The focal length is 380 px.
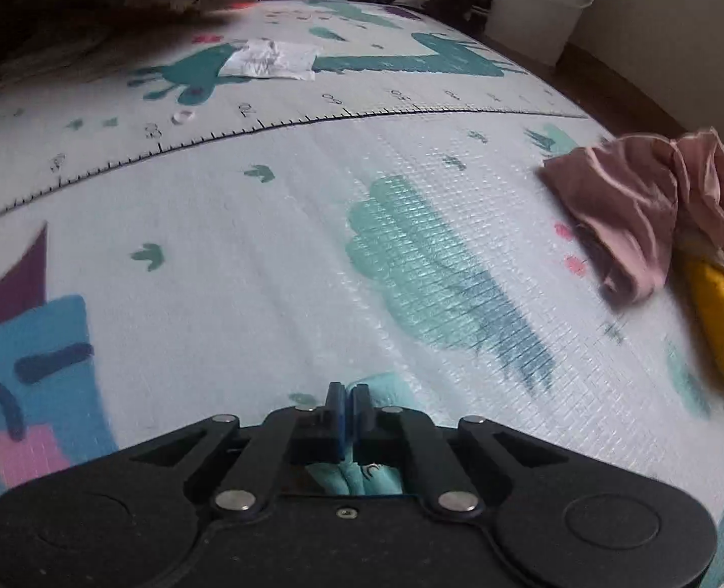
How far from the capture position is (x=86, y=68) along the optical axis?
1.267ft

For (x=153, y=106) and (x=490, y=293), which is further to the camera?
(x=153, y=106)

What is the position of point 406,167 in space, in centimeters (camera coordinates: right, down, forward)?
(4.1, -11.6, 33.3)

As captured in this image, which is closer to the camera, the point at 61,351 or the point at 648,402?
the point at 61,351

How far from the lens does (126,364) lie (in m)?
0.17

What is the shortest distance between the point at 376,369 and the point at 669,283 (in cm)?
39.3

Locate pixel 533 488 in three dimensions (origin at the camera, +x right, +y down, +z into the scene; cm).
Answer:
(3.3, 3.7, 6.0)

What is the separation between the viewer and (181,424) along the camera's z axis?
0.16 metres

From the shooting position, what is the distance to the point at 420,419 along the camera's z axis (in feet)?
0.34

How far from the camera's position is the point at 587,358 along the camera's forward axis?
24.7 centimetres

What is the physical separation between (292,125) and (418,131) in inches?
5.37

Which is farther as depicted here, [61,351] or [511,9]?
[511,9]

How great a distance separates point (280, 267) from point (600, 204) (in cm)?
33.2

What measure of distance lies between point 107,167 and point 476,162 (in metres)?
0.36

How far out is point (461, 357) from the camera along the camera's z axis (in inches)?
8.79

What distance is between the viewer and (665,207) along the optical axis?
1.035 ft

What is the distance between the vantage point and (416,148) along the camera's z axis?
359 millimetres
